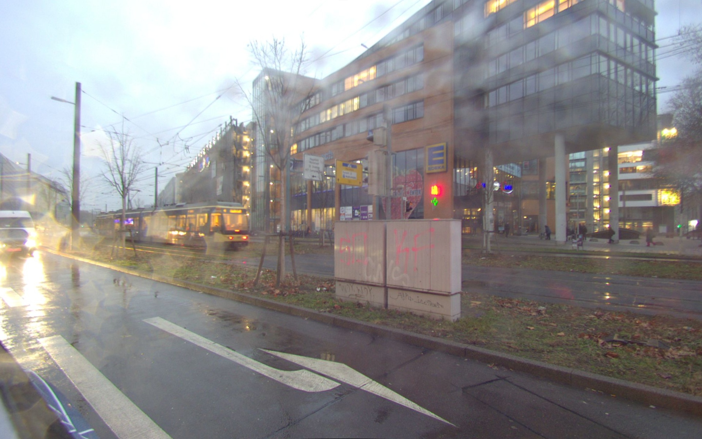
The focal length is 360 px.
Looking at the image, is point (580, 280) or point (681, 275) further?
point (681, 275)

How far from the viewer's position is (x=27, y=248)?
1845 cm

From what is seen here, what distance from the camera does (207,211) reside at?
25.0 m

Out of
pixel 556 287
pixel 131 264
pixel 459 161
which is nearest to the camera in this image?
pixel 556 287

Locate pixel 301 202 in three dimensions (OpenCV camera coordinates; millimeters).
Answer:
(-7262, -2540, 60487)

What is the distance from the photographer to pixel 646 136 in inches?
1346

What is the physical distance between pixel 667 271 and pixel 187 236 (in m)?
27.3

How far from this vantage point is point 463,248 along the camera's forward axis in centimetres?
548

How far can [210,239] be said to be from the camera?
80.8 ft

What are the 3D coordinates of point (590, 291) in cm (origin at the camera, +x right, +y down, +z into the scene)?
(609, 177, 909)

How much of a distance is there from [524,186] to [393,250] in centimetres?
6205

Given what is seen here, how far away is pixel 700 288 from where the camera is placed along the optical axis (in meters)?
9.66

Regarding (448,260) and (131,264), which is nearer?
(448,260)

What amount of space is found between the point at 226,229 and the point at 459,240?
67.8 feet

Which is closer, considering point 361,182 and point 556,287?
point 556,287

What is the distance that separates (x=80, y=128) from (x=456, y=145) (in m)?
34.9

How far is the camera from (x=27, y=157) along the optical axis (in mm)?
42303

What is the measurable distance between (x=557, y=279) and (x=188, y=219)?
79.9ft

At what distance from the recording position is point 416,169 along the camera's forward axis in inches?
1664

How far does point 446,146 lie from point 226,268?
31027 mm

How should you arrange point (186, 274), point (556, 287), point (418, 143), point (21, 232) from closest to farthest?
point (556, 287), point (186, 274), point (21, 232), point (418, 143)

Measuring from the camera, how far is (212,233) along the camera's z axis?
2458 cm

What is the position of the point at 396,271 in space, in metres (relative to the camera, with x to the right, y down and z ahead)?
(0.82, 0.83, 5.82)
